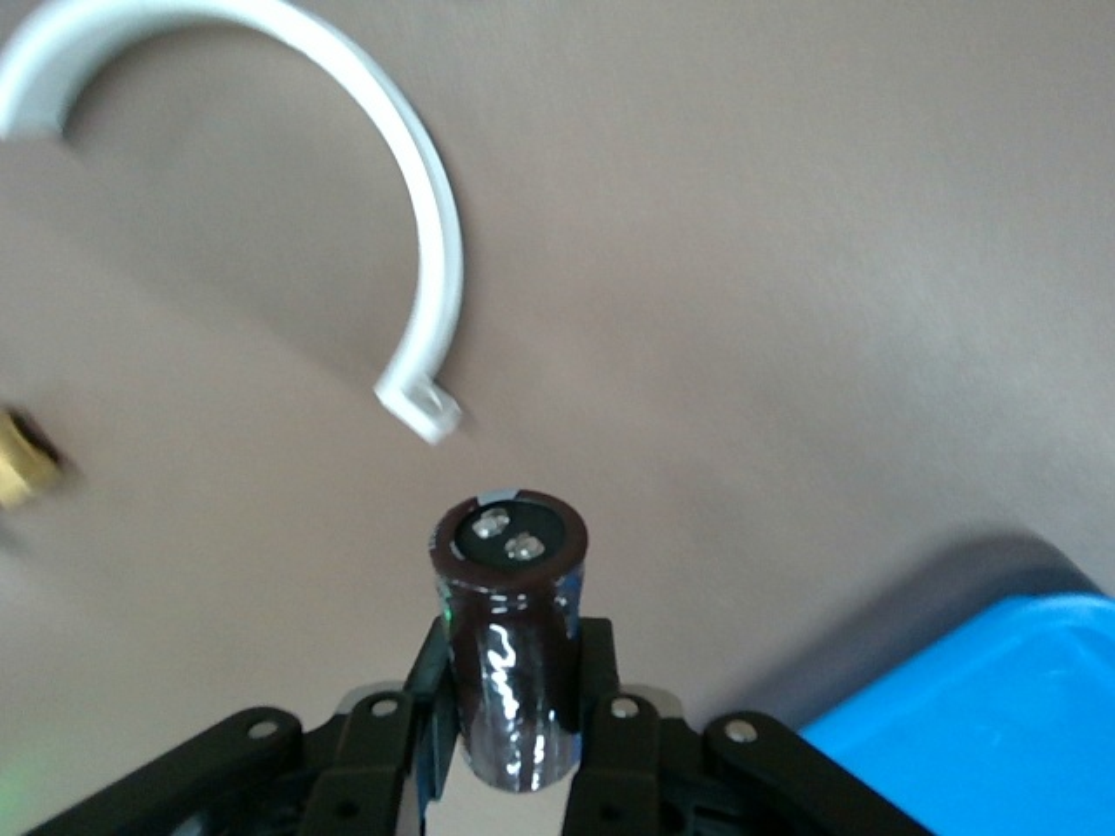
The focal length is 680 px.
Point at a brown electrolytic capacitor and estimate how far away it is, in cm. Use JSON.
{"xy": [509, 547], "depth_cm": 12.4}
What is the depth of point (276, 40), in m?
0.223
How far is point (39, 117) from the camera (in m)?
0.230
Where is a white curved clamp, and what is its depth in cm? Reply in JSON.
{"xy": [60, 47], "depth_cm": 21.2}
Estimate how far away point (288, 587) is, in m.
0.315
